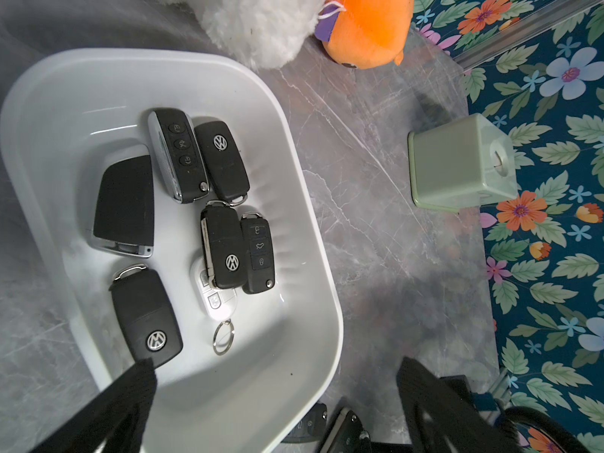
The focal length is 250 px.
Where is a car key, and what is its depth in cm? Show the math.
Pixel: (219, 150)
Opposite edges: (206, 167), (240, 155)
Span in pixels = sqrt((240 - 206)^2 + (167 - 155)^2) = 36 px
Physical span: about 3.2 cm
Depth = focal length * physical span / span in pixels = 250 * 3.2 / 36 = 22.2 cm
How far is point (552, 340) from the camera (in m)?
0.597
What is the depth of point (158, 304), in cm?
18.0
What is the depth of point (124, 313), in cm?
16.7
